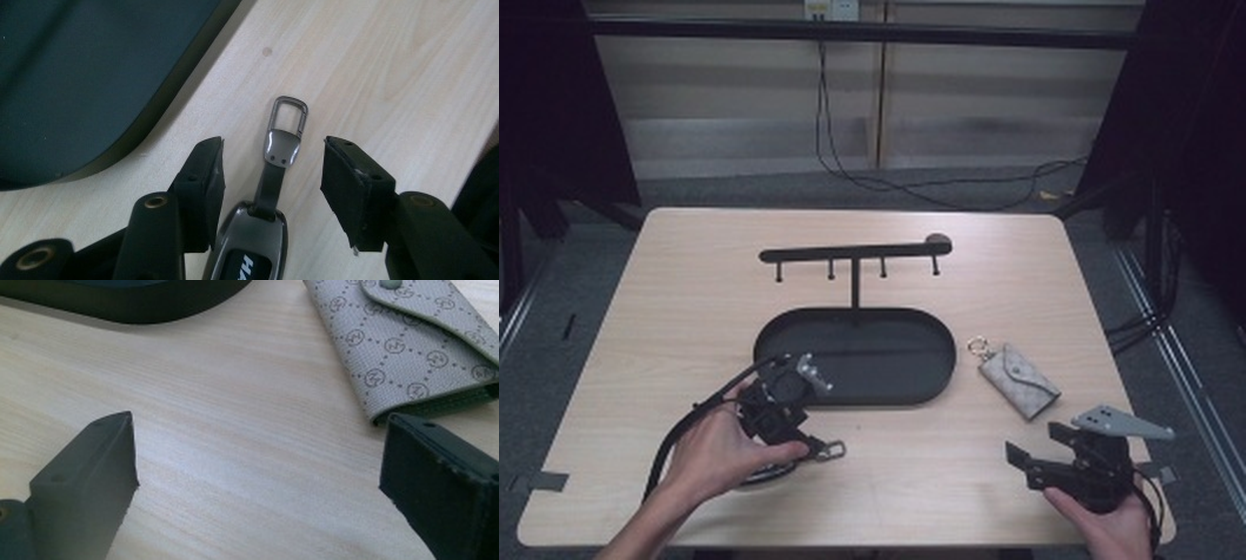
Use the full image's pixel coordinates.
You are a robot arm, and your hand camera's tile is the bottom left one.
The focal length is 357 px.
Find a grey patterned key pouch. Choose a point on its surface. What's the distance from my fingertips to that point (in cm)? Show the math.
Where the fingertips would meet: at (254, 431), depth ≈ 11.2 cm
Grey patterned key pouch: at (411, 329), depth ≈ 16.0 cm
Ahead = object depth − fingertip depth = 16.0 − 11.2 = 4.8 cm
Right of the fingertips ≈ 7.5 cm
Down from the fingertips ≈ -4.3 cm
Distance = √(ahead² + right² + down²) = √(4.8² + 7.5² + (-4.3)²) = 9.9 cm
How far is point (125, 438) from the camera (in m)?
0.091
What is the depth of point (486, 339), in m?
0.146
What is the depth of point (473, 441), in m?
0.151
